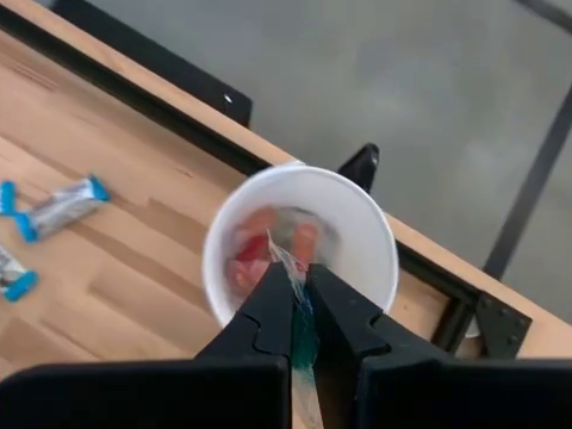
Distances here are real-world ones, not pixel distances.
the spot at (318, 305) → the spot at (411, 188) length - 135 centimetres
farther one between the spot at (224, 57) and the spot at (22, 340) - the spot at (224, 57)
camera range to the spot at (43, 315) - 37 centimetres
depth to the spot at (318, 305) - 8 centimetres
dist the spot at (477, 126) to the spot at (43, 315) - 147 centimetres
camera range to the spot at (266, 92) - 133 centimetres
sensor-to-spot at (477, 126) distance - 142 centimetres
